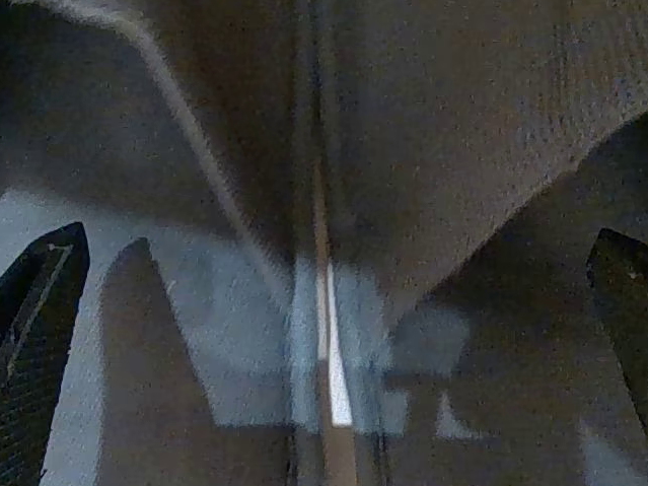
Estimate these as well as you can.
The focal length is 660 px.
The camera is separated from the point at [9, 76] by 14.3cm.
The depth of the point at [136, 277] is 14.3cm.
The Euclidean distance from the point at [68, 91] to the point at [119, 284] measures 4.4cm.
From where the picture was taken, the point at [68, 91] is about 14.4cm away.
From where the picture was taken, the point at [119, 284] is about 14.2cm away.
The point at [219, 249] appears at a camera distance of 14.5cm.
